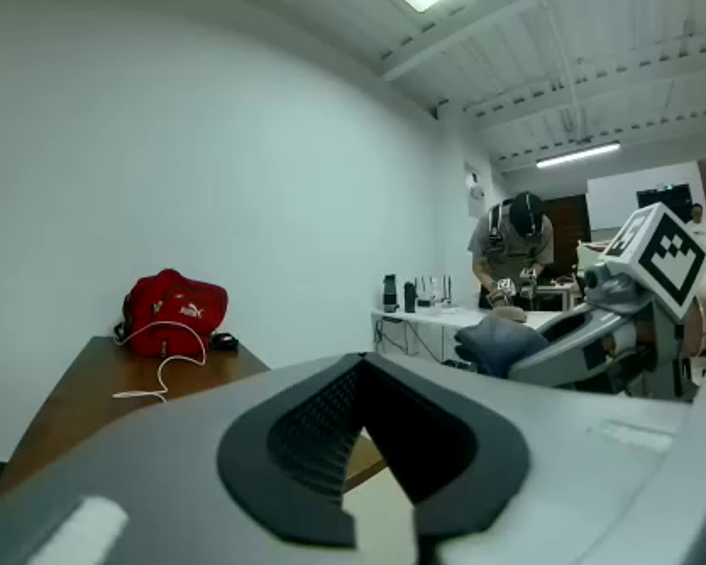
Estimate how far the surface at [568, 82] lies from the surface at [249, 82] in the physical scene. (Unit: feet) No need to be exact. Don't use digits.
ten feet
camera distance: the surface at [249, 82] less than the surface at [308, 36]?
yes
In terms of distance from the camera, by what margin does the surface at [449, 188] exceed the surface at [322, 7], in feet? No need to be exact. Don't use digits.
four feet
